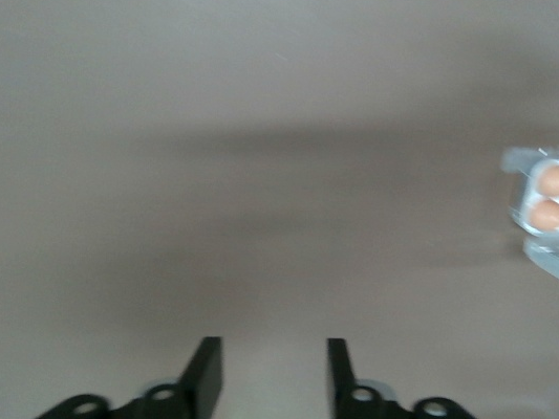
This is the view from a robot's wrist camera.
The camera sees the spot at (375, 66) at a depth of 0.46 metres.
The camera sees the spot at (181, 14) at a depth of 0.43 metres.
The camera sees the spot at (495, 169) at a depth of 0.51 metres.
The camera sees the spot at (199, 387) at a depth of 0.14 metres.
